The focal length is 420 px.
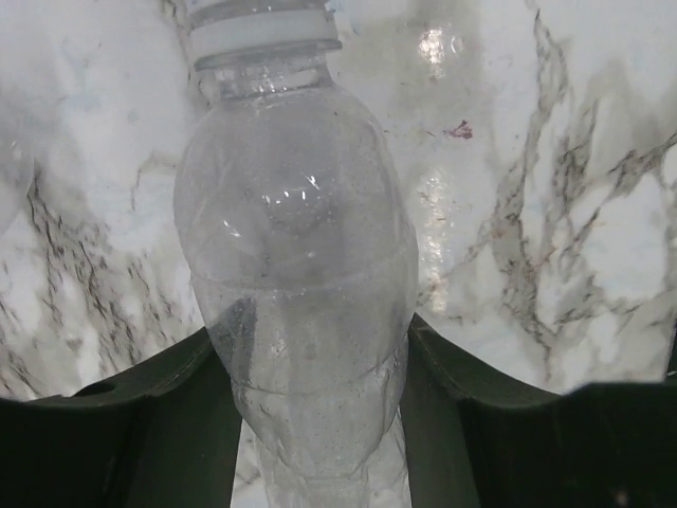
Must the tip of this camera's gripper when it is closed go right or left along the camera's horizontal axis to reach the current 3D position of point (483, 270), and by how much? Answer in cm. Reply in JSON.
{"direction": "right", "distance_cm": 6.8}

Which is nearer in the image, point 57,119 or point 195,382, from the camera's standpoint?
point 195,382

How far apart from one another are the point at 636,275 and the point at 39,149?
25.2cm

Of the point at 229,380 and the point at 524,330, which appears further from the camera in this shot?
the point at 524,330

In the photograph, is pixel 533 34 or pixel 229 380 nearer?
pixel 229 380

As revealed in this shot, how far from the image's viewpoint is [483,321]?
18.8 centimetres

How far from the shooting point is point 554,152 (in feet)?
0.544

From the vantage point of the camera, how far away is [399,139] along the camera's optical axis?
0.159 m

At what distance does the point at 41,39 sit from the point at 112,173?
0.048 m

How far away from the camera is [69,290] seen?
0.552ft

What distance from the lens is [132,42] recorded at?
142 mm

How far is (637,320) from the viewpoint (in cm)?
19.4

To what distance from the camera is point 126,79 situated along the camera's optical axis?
0.146 metres

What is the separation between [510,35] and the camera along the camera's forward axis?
0.151m

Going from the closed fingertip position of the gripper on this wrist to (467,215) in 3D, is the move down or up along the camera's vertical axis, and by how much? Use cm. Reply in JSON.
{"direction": "up", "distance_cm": 3.7}

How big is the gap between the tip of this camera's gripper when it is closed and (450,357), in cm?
6.4

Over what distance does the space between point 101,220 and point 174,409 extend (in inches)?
4.44

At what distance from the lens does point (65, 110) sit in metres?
0.147

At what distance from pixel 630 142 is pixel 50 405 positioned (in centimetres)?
20.3

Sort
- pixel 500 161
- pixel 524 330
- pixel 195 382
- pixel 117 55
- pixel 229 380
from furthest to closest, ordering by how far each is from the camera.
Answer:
pixel 524 330 → pixel 500 161 → pixel 117 55 → pixel 229 380 → pixel 195 382

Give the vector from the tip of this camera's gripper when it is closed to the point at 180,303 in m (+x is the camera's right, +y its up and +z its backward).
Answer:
(-0.061, 0.000, -0.025)

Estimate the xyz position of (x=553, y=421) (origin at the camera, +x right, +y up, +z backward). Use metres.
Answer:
(0.022, -0.017, -0.043)

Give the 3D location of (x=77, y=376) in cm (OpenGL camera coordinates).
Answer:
(-11.6, -5.2, -18.1)

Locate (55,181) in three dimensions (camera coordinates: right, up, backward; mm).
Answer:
(-108, 29, -155)

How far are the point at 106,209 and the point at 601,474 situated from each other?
0.172 m

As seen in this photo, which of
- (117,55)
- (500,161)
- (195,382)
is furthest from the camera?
(500,161)

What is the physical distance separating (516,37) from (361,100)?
61 mm
